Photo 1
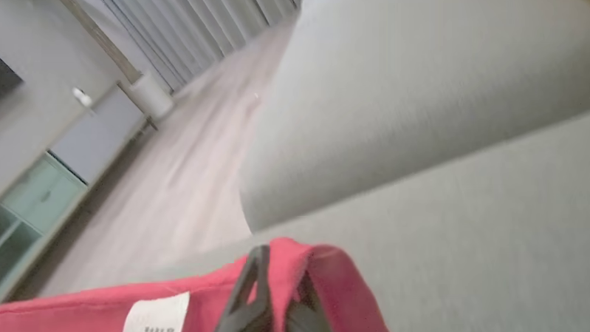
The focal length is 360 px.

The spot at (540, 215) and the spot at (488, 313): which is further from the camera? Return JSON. {"answer": "spot at (540, 215)"}
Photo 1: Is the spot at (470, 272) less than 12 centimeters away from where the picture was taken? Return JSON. {"answer": false}
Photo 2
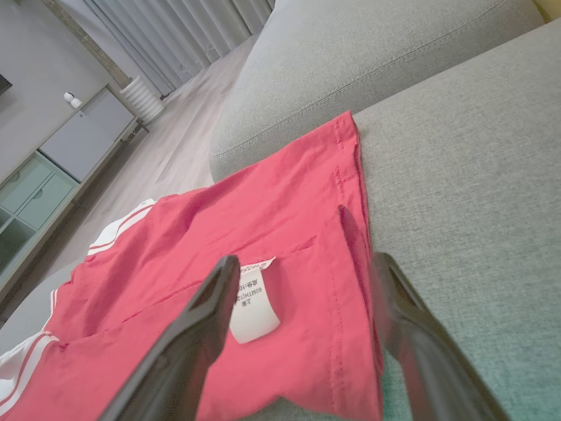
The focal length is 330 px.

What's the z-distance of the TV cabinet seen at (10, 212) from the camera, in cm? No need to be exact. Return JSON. {"answer_cm": 191}
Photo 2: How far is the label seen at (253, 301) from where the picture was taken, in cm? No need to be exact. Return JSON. {"answer_cm": 16}
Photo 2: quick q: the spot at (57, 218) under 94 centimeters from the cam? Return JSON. {"answer": false}
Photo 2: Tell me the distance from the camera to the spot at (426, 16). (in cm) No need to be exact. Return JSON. {"answer_cm": 44}
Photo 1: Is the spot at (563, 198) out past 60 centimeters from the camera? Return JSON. {"answer": false}
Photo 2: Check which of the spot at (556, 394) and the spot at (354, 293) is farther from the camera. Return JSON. {"answer": "spot at (354, 293)"}
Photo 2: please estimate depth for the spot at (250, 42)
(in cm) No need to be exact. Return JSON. {"answer_cm": 328}
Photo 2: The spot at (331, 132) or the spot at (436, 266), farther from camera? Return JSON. {"answer": "spot at (331, 132)"}
